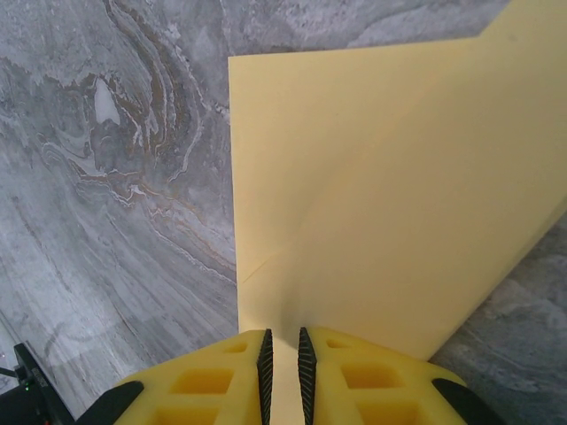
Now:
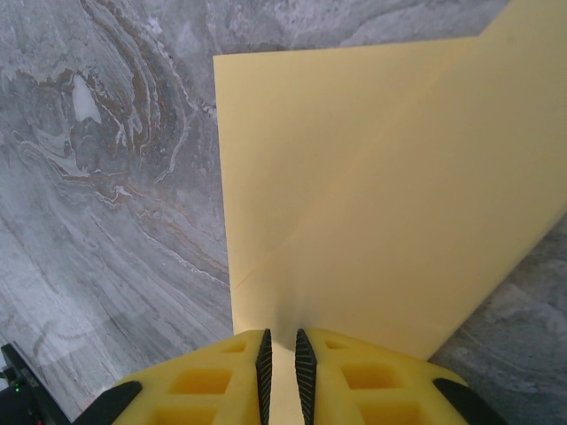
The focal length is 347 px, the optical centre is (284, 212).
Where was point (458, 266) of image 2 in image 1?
[459, 261]
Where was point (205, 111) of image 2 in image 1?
[219, 111]
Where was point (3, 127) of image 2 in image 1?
[28, 129]
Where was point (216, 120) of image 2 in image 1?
[229, 120]
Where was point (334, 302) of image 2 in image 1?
[337, 299]
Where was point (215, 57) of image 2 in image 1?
[230, 59]
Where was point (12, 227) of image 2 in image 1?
[31, 227]
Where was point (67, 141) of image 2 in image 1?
[87, 142]
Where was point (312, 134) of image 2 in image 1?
[319, 132]
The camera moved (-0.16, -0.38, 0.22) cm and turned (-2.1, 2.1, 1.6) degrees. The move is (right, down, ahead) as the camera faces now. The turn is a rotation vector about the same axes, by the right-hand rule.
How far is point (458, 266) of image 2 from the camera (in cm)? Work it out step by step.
Same point in image 1: (459, 261)
Lens distortion: small
With the camera's turn undone = (459, 261) rotated by (2.1, -2.1, -1.6) degrees = (444, 243)
Parallax in y = 243 − 266 = -23 px
Pixels from centre = 243 − 212 = 31 px
Depth = (focal length × move down − pixels from centre × move ahead) / parallax = (347 × (-0.38) − 31 × 0.22) / (-23) = (-131.86 − 6.82) / (-23) = -138.68 / (-23) = 6.0 cm
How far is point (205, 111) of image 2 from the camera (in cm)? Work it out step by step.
Same point in image 1: (219, 111)
Lens distortion: small
With the camera's turn undone = (219, 111) rotated by (2.1, -2.1, -1.6) degrees = (202, 98)
Parallax in y = 98 − 111 = -13 px
Pixels from centre = 98 − 212 = -114 px
Depth = (focal length × move down − pixels from centre × move ahead) / parallax = (347 × (-0.38) − (-114) × 0.22) / (-13) = (-131.86 − (-25.08)) / (-13) = -106.78 / (-13) = 8.2 cm
